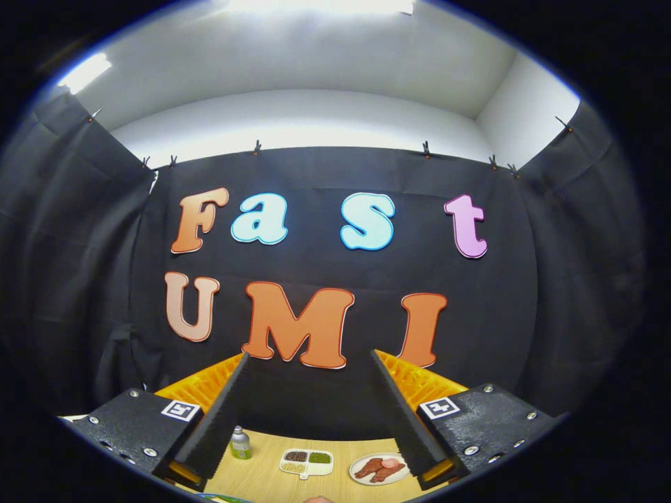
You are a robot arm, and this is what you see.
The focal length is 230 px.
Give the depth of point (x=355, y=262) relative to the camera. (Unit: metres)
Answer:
0.75 metres
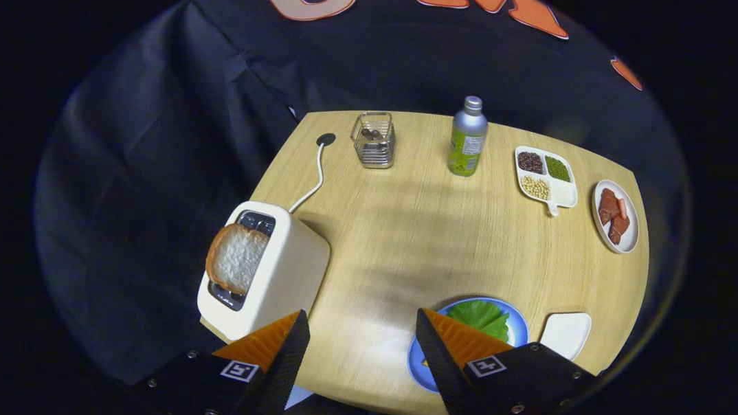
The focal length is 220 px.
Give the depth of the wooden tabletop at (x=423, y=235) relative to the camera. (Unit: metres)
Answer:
0.40 metres
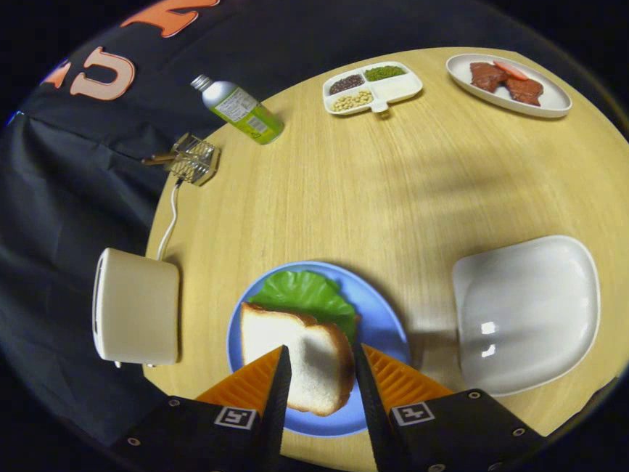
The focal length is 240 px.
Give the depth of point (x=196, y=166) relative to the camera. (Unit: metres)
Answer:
0.44 metres
